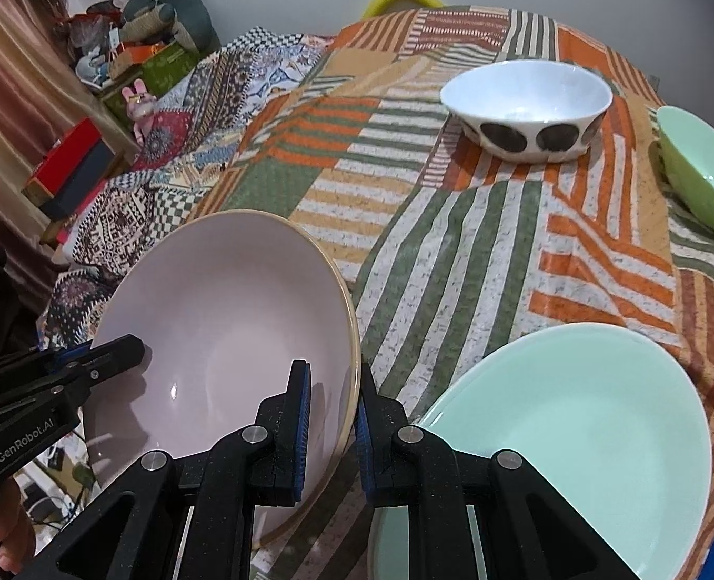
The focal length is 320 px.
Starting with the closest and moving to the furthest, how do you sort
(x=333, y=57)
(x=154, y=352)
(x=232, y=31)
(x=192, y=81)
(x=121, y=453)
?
(x=121, y=453) → (x=154, y=352) → (x=333, y=57) → (x=192, y=81) → (x=232, y=31)

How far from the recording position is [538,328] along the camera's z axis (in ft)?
0.50

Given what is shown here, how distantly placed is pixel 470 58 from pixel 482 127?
332 mm

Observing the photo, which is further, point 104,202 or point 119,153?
point 119,153

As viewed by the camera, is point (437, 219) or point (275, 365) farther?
point (437, 219)

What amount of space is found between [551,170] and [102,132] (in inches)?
68.81

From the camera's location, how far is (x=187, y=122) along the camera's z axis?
0.69 meters

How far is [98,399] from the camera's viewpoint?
0.428ft

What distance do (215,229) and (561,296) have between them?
186 millimetres

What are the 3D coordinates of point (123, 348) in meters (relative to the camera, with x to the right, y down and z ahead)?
(-0.125, 0.032, 0.141)

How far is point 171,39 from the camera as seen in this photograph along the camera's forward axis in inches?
38.90

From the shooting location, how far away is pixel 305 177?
272mm

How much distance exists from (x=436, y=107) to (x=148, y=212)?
21.61 inches

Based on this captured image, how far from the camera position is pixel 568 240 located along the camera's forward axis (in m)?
0.16

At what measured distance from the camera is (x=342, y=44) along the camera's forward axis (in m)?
0.54

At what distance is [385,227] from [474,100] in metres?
0.15

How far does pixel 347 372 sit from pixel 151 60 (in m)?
1.53

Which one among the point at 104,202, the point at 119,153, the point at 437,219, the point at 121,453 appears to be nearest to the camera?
the point at 121,453

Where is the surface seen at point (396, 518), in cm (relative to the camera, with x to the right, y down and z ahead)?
(1.9, 9.7, 11.3)

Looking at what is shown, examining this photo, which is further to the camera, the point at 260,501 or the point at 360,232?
the point at 360,232

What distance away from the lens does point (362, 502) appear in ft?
0.45

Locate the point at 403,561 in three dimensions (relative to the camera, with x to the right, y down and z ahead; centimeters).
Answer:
(2.3, 11.5, 10.2)

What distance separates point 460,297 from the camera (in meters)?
0.17
